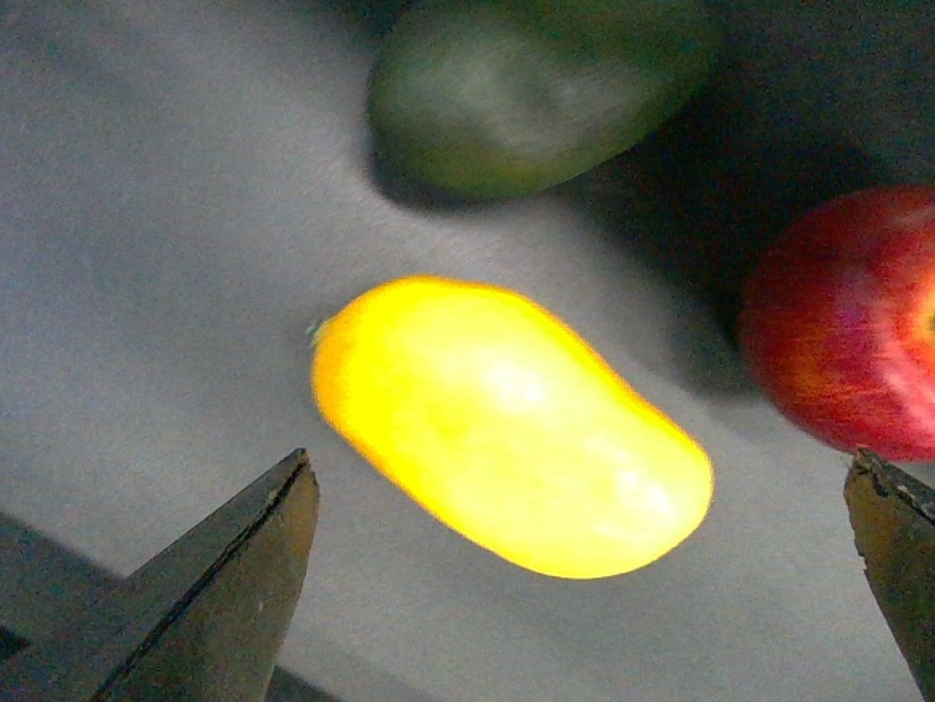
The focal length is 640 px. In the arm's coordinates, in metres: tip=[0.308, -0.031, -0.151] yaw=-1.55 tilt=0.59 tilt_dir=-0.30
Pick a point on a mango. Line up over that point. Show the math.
Mango: at (508, 420)
Spot straight below the gripper: (497, 419)
Gap right in the image ~ 0.003 m
Gap up in the image ~ 0.000 m
Image right, in the arm's axes = (cos(yaw), sin(yaw)) = (cos(-1.55), sin(-1.55)) = (0.021, -1.000)
Image up, in the arm's axes = (-sin(yaw), cos(yaw)) = (1.000, 0.021)
Move = gap right * image right + gap up * image up = 0.003 * (0.021, -1.000) + 0.000 * (1.000, 0.021) = (0.000, -0.003) m
New position = tip + move = (0.308, -0.031) + (0.000, -0.003) = (0.308, -0.034) m
Length of the move = sqrt(0.000**2 + (-0.003)**2) = 0.003 m
Lined up before the move (within 0.02 m)? 0.003 < 0.02, so yes
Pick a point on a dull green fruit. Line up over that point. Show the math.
Dull green fruit: at (540, 73)
Spot straight below the gripper: (497, 419)
Gap right in the image ~ 0.007 m
Gap up in the image ~ 0.082 m
Image right, in the arm's axes = (cos(yaw), sin(yaw)) = (cos(-1.55), sin(-1.55)) = (0.021, -1.000)
Image up, in the arm's axes = (-sin(yaw), cos(yaw)) = (1.000, 0.021)
Move = gap right * image right + gap up * image up = 0.007 * (0.021, -1.000) + 0.082 * (1.000, 0.021) = (0.082, -0.005) m
New position = tip + move = (0.308, -0.031) + (0.082, -0.005) = (0.390, -0.036) m
Length of the move = sqrt(0.082**2 + (-0.005)**2) = 0.082 m
Lined up before the move (within 0.02 m)? 0.082 >= 0.02, so no
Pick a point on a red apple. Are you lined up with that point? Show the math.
Red apple: at (895, 323)
Spot straight below the gripper: (497, 419)
Gap right in the image ~ 0.096 m
Gap up in the image ~ 0.026 m
Image right, in the arm's axes = (cos(yaw), sin(yaw)) = (cos(-1.55), sin(-1.55)) = (0.021, -1.000)
Image up, in the arm's axes = (-sin(yaw), cos(yaw)) = (1.000, 0.021)
Move = gap right * image right + gap up * image up = 0.096 * (0.021, -1.000) + 0.026 * (1.000, 0.021) = (0.028, -0.095) m
New position = tip + move = (0.308, -0.031) + (0.028, -0.095) = (0.336, -0.126) m
Length of the move = sqrt(0.028**2 + (-0.095)**2) = 0.099 m
Lined up (within 0.02 m)? 0.099 >= 0.02, so no
